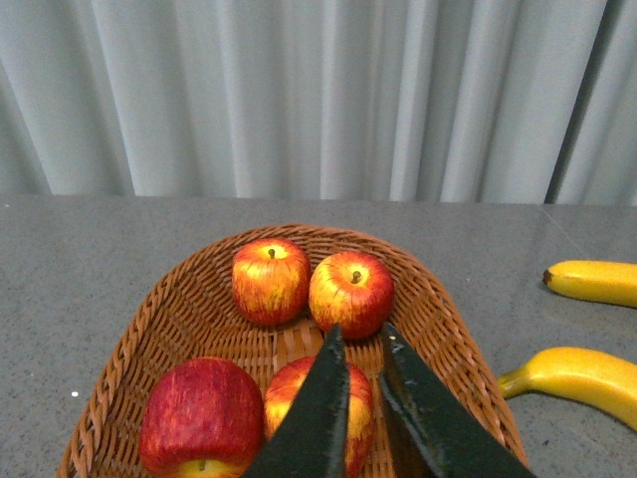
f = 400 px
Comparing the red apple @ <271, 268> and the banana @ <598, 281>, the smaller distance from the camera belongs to the red apple.
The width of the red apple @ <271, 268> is 0.065 m.
